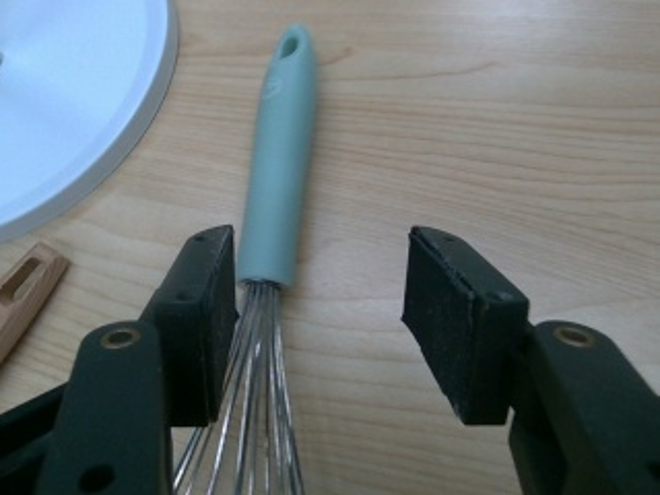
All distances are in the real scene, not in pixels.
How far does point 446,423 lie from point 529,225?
0.081 m

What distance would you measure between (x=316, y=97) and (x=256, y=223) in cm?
7.0

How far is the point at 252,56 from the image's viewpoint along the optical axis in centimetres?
22.3

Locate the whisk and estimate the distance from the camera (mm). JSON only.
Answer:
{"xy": [277, 155], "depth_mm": 175}

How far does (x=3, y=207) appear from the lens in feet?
0.643

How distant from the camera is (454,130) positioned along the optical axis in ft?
0.646

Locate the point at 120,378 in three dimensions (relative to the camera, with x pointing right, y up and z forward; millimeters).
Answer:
(-29, -18, 59)

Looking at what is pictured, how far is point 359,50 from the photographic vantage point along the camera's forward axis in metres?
0.217

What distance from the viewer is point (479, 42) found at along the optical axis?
21.2cm

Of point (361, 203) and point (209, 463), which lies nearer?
point (209, 463)

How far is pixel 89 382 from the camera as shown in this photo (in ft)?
0.191

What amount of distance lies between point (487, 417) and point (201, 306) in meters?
0.055

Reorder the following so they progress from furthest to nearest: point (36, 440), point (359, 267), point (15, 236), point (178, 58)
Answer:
point (178, 58), point (15, 236), point (359, 267), point (36, 440)

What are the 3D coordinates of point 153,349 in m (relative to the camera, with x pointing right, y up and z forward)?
(-0.027, -0.015, 0.066)

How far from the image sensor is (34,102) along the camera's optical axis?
0.710 ft

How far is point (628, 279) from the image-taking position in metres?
0.168

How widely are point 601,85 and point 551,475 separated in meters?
0.184

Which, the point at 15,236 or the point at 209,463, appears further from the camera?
the point at 15,236
